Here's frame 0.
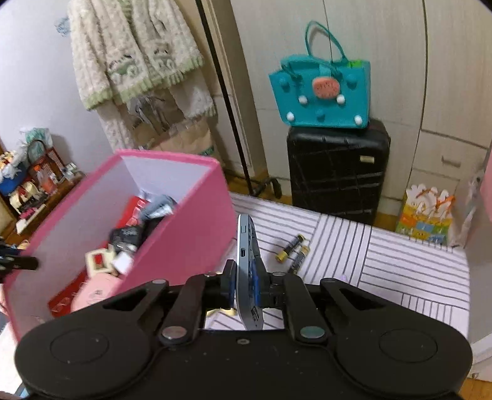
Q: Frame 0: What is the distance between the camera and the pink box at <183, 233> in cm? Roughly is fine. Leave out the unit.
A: 21
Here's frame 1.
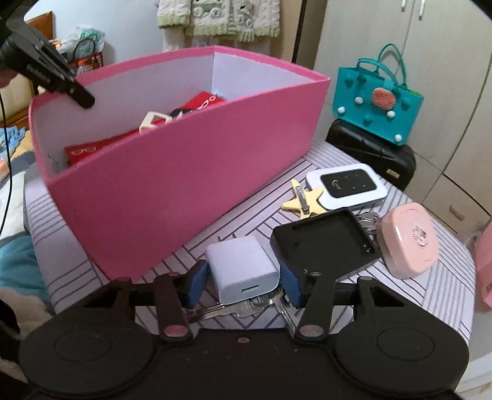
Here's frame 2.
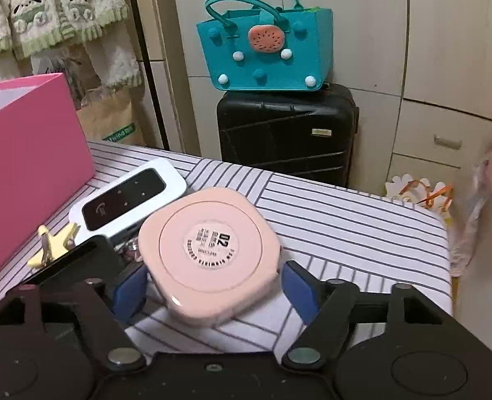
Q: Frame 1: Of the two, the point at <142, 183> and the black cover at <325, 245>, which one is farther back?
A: black cover at <325, 245>
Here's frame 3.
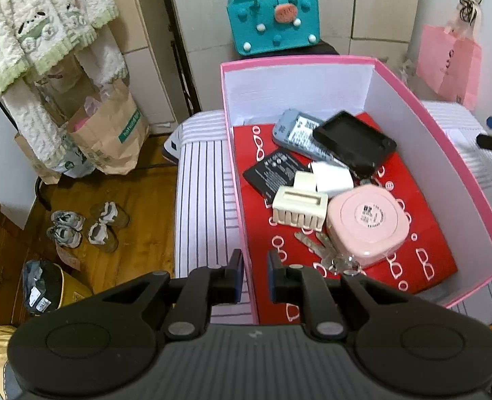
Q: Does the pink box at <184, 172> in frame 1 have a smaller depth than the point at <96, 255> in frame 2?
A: yep
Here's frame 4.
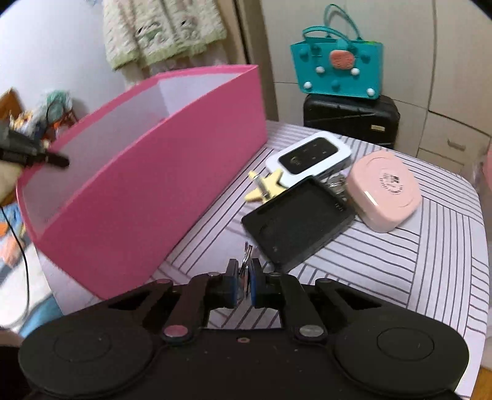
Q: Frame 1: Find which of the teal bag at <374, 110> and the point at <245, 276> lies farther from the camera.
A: teal bag at <374, 110>
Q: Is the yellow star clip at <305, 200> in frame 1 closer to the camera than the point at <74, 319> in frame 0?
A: nope
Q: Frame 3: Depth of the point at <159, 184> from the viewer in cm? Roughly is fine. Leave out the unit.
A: 118
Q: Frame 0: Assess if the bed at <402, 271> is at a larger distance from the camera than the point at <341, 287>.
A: yep
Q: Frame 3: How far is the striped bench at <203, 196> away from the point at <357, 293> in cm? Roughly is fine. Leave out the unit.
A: 24
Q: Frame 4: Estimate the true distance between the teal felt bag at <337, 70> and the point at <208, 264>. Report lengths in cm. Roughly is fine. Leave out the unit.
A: 75
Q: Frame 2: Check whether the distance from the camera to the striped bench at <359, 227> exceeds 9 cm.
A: yep
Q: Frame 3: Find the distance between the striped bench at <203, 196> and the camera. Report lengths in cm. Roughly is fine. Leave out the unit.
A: 29
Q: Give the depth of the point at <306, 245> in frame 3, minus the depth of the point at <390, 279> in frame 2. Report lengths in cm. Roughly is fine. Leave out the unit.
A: 6
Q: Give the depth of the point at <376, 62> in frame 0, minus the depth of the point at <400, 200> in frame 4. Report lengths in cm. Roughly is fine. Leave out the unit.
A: 44
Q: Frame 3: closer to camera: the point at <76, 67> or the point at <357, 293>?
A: point at <357, 293>
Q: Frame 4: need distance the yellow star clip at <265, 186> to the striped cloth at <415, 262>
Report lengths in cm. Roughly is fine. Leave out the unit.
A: 17
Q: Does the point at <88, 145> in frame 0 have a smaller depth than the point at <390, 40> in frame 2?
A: nope
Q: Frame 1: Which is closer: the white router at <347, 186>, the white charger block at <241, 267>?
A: white charger block
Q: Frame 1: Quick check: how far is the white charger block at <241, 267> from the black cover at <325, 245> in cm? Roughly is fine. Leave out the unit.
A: 9
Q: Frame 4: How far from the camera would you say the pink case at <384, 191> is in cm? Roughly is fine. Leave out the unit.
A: 18
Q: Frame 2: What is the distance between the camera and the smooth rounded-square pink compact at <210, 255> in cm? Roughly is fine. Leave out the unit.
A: 16
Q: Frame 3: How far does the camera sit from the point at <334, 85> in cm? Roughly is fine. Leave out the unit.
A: 29
